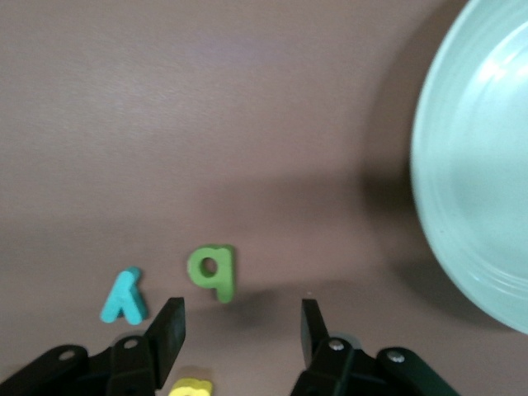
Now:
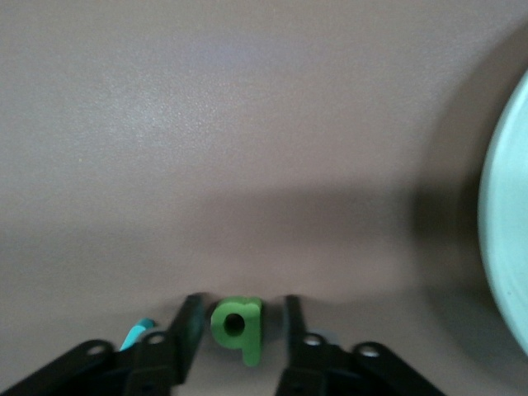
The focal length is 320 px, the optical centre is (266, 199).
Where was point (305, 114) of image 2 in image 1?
[263, 80]
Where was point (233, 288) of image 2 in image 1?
[206, 237]
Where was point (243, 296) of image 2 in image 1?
[216, 244]
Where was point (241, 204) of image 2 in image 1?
[210, 163]
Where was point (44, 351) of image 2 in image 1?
[45, 298]
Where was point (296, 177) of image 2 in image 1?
[257, 138]
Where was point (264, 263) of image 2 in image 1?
[232, 214]
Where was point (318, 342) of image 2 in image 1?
on the gripper
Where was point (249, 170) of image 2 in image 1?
[216, 132]
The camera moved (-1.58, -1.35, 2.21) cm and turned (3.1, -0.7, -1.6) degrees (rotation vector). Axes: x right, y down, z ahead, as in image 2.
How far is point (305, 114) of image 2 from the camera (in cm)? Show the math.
In image 1: (263, 80)
Lens distortion: small
Without the rotation = (263, 80) rotated by (-3.1, 0.7, 1.6) degrees = (270, 99)
Shift in x = 270 - 305 = -35 px
Pixels from centre = 270 - 266 = 4 px
Depth = (focal length * move right - pixels from centre * move ahead) / shift = (320 * (-1.58) - 4 * 2.21) / (-35) = (-505.6 - 8.84) / (-35) = -514.44 / (-35) = 14.7 cm
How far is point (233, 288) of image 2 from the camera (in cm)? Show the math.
In image 1: (206, 237)
Lens distortion: small
Without the rotation = (206, 237) rotated by (-3.1, 0.7, 1.6) degrees = (208, 253)
Shift in y = 253 - 288 = -35 px
Pixels from centre = 253 - 199 = 54 px
Depth = (focal length * move down - pixels from centre * move ahead) / shift = (320 * (-1.35) - 54 * 2.21) / (-35) = (-432 - 119.34) / (-35) = -551.34 / (-35) = 15.8 cm
